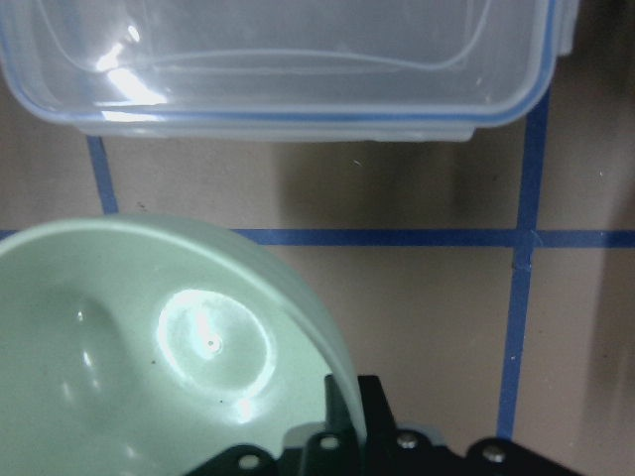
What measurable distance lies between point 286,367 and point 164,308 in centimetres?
5.8

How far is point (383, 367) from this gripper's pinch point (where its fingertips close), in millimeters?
134

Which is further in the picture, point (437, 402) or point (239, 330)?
point (437, 402)

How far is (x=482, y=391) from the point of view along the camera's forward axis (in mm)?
282

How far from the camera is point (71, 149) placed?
292mm

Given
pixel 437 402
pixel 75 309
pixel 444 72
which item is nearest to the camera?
pixel 75 309

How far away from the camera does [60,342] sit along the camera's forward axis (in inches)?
6.84

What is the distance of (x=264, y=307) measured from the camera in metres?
0.187

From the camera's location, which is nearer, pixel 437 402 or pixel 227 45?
pixel 227 45

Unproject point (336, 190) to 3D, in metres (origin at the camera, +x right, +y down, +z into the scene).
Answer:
(0.010, -0.027, 0.266)

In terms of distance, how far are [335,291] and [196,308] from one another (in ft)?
0.347

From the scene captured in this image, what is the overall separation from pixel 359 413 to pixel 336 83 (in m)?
0.179

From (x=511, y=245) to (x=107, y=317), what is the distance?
0.672 ft

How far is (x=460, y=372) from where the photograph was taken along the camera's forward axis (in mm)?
281

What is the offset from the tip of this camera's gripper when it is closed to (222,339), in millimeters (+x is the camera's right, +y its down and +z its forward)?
(-54, -14, 39)

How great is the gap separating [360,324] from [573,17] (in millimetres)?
197

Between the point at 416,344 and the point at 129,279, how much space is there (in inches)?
6.89

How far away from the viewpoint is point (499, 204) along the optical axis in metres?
0.249

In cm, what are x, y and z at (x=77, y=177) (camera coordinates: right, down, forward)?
(-15.6, -3.9, 29.7)

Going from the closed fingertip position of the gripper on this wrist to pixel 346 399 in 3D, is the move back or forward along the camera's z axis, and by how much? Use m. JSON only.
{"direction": "back", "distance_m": 0.033}

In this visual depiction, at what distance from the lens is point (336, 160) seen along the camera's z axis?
0.856 ft

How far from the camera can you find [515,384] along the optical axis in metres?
0.277

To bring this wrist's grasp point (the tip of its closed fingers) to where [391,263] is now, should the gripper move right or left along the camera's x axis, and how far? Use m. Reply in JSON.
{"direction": "right", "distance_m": 0.030}

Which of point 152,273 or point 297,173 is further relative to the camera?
point 297,173

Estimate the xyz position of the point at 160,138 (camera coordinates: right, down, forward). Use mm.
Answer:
(-96, -60, 277)

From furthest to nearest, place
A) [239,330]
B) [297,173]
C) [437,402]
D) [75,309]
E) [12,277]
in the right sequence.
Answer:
[437,402], [297,173], [239,330], [75,309], [12,277]

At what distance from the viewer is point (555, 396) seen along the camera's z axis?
0.901ft
